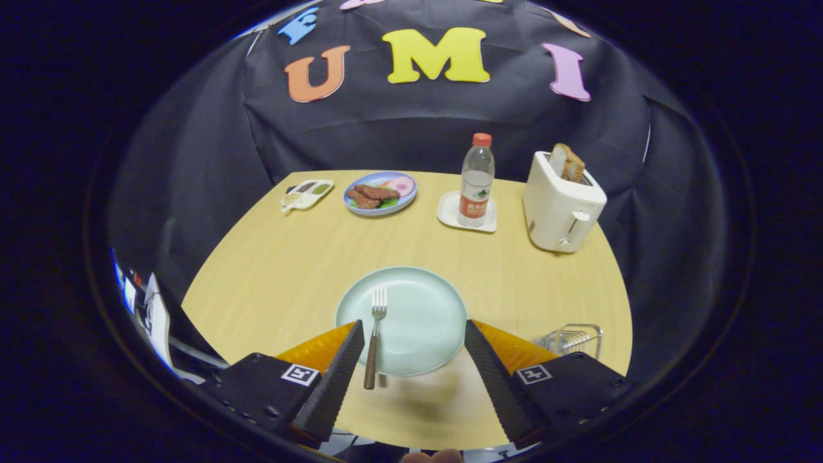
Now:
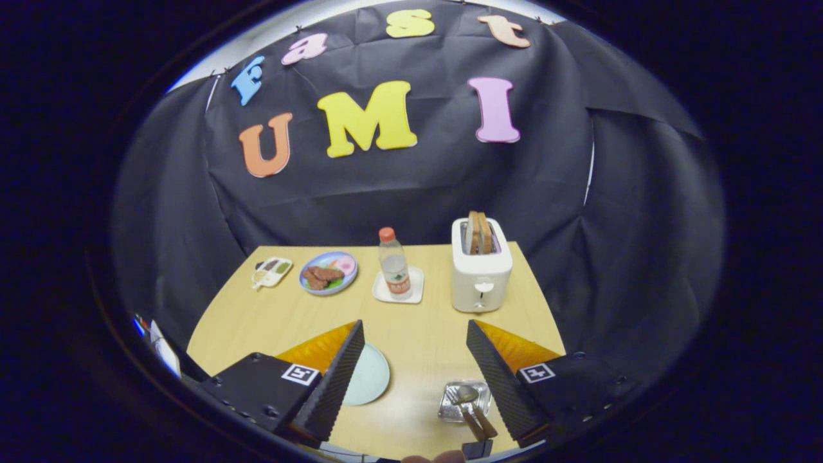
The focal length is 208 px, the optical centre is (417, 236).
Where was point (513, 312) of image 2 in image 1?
[587, 259]
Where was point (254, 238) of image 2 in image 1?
[287, 166]
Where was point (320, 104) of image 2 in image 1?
[385, 37]
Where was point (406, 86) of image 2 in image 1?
[481, 33]
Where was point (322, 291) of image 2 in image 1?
[372, 211]
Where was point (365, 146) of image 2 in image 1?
[432, 76]
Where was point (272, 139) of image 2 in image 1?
[324, 67]
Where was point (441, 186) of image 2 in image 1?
[511, 124]
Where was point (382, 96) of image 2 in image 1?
[455, 37]
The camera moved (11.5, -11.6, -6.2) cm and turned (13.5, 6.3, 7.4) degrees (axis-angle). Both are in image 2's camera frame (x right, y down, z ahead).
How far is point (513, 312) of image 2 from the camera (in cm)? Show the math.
In image 1: (587, 259)
Lens distortion: too large to triangulate
Depth: about 43.8 cm
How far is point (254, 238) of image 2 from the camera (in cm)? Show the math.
In image 1: (287, 166)
Lens distortion: too large to triangulate
Depth: about 86.7 cm
